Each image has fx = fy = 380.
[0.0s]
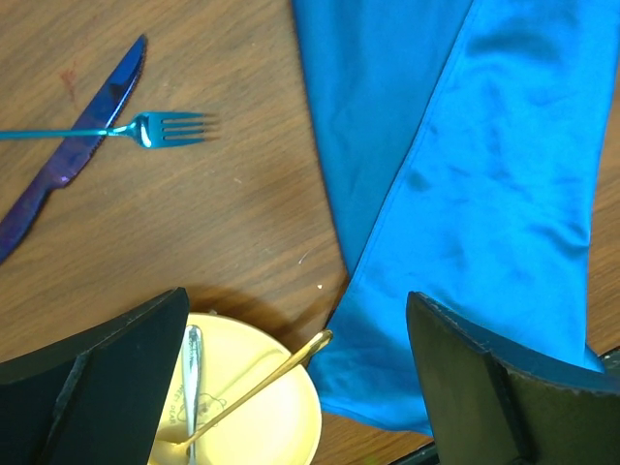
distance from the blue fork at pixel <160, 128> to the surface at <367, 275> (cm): 18.5
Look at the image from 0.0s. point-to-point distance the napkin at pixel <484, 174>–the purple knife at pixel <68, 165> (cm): 30.2
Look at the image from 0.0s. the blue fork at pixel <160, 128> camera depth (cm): 25.6
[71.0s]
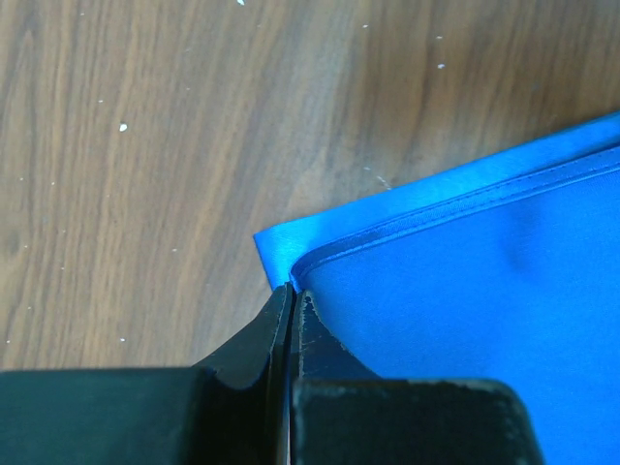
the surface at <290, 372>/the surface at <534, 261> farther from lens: surface at <534, 261>
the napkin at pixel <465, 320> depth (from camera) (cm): 15.4
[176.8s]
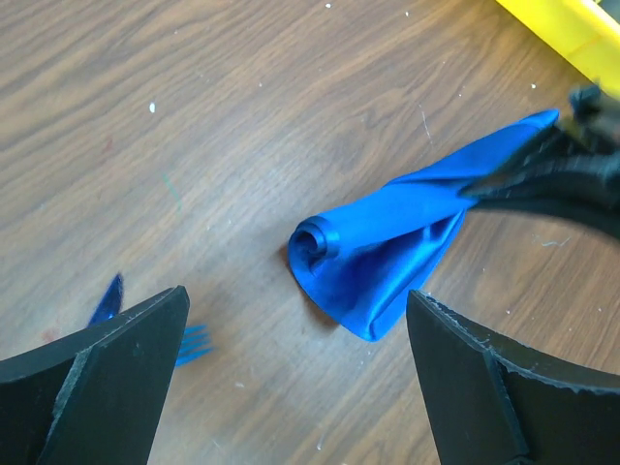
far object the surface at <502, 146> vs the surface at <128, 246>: surface at <502, 146>
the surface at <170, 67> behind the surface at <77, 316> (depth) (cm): 4.6
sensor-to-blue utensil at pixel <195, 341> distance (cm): 26.6
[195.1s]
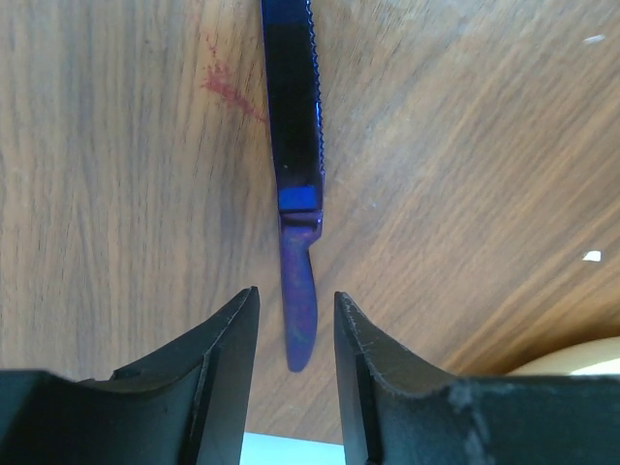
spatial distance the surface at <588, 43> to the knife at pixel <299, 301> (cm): 15.3
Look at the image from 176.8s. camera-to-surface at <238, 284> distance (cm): 28.2
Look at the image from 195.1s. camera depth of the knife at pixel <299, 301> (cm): 18.8
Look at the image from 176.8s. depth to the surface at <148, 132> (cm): 28.0
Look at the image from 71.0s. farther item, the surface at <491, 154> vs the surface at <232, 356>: surface at <491, 154>
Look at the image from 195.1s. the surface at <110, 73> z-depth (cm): 12.3
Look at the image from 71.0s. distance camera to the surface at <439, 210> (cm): 15.2
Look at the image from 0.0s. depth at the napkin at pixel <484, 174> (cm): 28.6
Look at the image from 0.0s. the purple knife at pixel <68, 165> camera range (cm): 26.0
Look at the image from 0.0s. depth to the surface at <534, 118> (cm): 27.7
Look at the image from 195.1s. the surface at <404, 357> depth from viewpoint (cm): 8.3
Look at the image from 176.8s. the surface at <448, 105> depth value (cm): 37.4
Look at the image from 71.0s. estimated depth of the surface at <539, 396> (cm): 15.1
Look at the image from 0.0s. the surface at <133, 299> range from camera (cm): 29.2
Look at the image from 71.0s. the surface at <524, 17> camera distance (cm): 15.1
